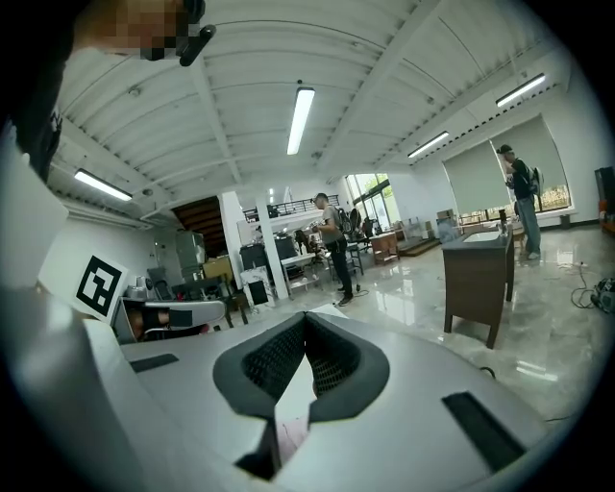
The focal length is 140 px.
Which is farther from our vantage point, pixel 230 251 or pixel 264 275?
pixel 230 251

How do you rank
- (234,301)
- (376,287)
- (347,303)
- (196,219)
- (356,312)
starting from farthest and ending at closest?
1. (196,219)
2. (234,301)
3. (376,287)
4. (347,303)
5. (356,312)

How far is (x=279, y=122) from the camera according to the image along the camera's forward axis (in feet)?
5.96

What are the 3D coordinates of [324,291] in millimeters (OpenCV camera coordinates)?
(334, 984, 2855)

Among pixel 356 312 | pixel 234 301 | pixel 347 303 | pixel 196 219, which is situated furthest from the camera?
pixel 196 219

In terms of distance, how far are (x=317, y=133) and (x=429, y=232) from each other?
4629 mm

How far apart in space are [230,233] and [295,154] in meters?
2.30

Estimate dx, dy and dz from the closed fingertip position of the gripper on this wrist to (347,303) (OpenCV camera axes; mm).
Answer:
(616, 873, 2004)

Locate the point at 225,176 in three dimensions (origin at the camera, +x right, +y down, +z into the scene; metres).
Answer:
(-1.814, -1.471, 2.797)

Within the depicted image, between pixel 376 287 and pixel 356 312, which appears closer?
pixel 356 312

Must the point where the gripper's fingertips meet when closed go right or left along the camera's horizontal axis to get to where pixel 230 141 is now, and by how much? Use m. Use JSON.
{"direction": "left", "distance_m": 1.233}

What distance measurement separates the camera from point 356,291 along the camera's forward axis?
2.46 m

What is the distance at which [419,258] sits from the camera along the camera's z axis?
314.5cm

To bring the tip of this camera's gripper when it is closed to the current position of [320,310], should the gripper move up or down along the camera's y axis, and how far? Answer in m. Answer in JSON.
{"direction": "down", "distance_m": 0.418}

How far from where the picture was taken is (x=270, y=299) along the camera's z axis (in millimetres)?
2542

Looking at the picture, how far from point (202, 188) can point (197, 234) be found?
1148 mm

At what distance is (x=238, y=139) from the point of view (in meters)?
1.92

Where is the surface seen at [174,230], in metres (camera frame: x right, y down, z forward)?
(-4.381, -0.427, 3.794)

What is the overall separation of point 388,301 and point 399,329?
0.65 metres

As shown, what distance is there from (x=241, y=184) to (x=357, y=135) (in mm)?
2666

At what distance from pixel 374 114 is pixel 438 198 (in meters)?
3.54

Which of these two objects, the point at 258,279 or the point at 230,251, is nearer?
the point at 258,279

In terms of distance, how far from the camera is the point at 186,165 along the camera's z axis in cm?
199.4

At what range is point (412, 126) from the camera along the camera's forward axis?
2.19 m

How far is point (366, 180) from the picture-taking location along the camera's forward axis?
197.58 inches

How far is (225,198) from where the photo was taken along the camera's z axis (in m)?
3.24

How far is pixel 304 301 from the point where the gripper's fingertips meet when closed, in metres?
2.69
